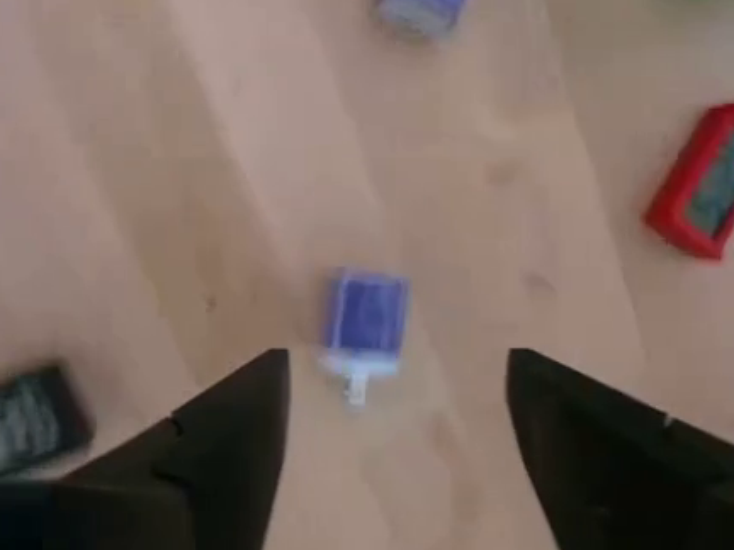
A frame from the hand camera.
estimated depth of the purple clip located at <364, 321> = 22.1 cm
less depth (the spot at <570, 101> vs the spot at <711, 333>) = the spot at <570, 101>
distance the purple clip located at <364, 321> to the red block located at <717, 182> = 17.6 cm
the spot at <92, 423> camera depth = 19.6 cm
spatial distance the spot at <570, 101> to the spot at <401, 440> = 16.1 cm
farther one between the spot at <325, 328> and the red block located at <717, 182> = the red block located at <717, 182>
